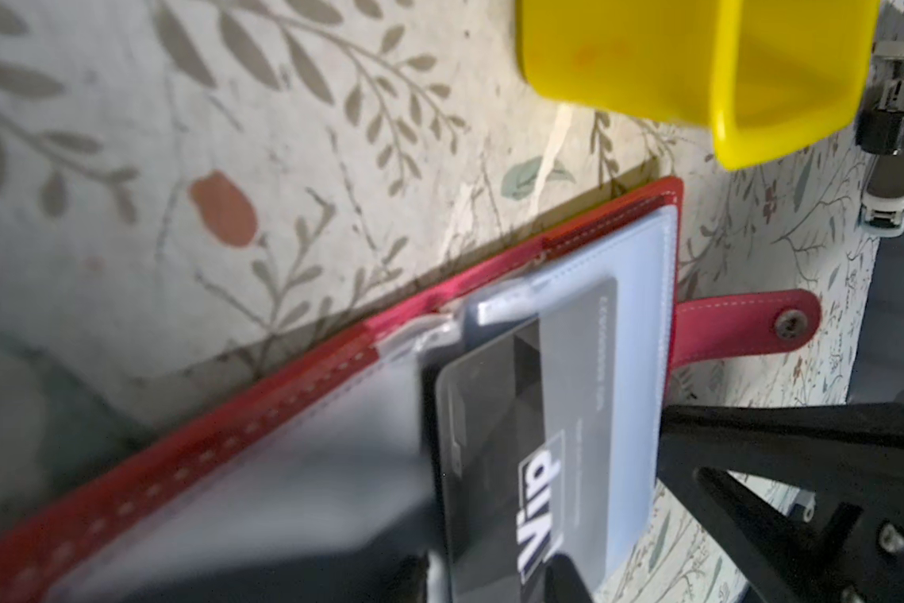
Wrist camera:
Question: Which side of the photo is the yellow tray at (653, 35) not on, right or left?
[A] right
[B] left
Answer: B

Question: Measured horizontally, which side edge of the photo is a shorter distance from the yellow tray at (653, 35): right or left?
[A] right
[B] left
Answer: A

